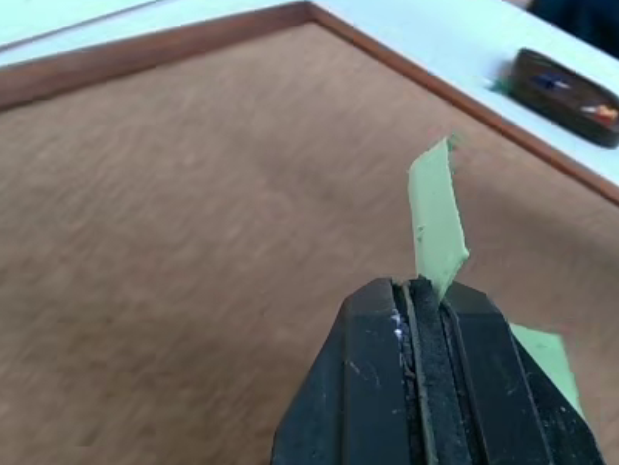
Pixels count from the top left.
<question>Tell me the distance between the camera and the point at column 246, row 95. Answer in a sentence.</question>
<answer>Looking through the camera, the point at column 246, row 95 is about 9.8 inches away.</answer>
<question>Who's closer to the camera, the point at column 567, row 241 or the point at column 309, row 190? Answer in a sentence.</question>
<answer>Between the point at column 567, row 241 and the point at column 309, row 190, the lens is nearest to the point at column 309, row 190.</answer>
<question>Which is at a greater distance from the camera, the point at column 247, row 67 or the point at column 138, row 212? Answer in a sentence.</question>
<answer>Of the point at column 247, row 67 and the point at column 138, row 212, the camera is farther from the point at column 247, row 67.</answer>
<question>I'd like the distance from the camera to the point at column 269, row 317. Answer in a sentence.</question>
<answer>From the lens, the point at column 269, row 317 is about 6.3 inches away.</answer>
